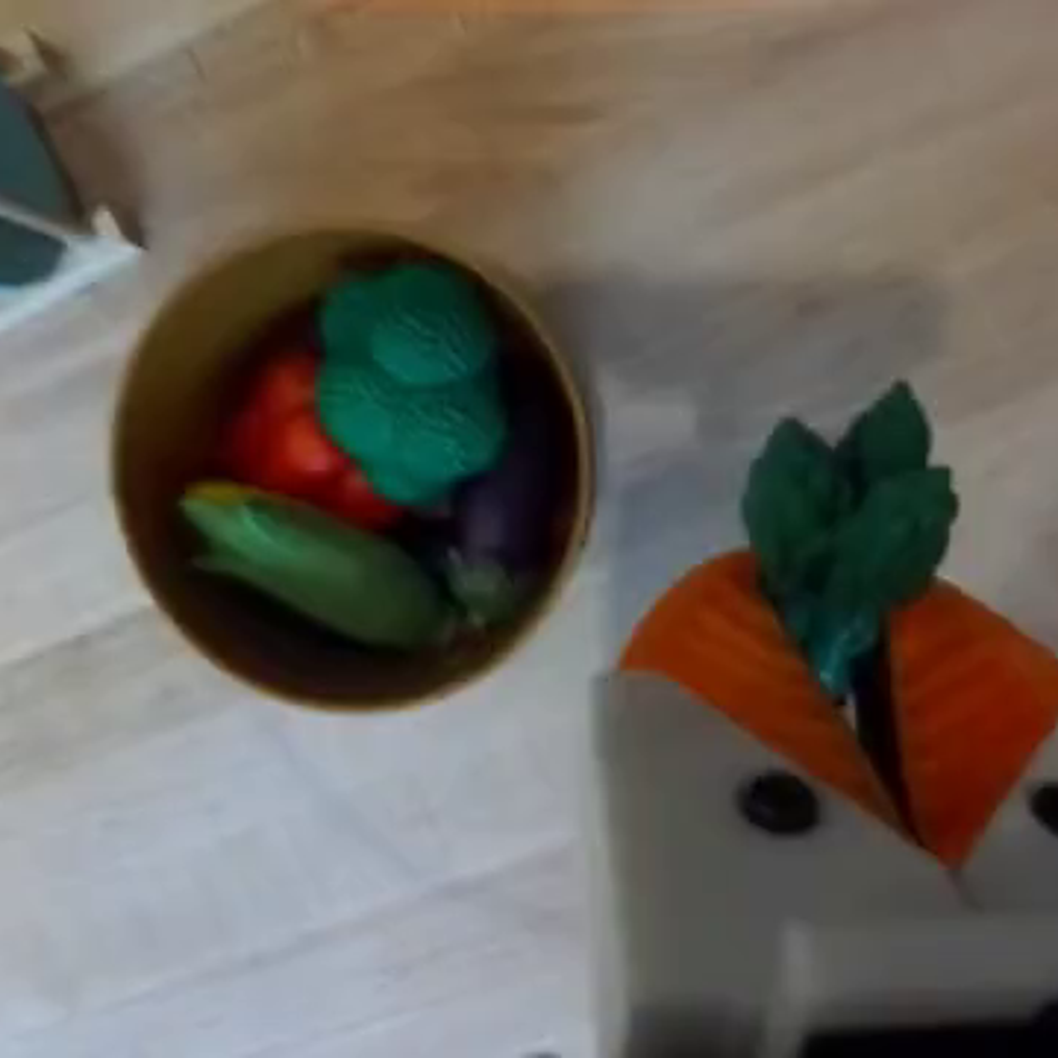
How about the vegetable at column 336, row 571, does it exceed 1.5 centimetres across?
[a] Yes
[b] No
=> [a] Yes
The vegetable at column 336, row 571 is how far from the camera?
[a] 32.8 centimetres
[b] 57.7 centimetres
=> [a] 32.8 centimetres
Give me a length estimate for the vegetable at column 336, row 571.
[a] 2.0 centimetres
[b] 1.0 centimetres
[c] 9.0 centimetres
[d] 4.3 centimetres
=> [c] 9.0 centimetres
